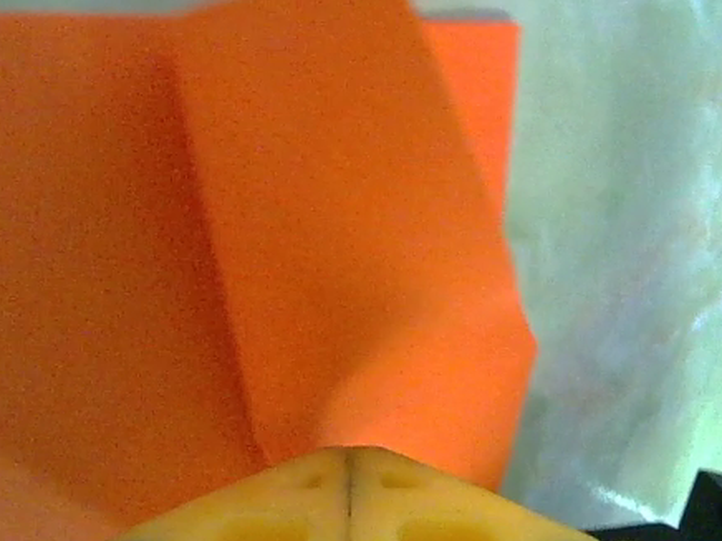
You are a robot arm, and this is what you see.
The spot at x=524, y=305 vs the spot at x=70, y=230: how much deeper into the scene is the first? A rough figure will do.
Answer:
~7 centimetres
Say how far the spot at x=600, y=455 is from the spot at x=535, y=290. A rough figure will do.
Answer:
~8 centimetres
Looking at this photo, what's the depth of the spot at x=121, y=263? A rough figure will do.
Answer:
~7 centimetres
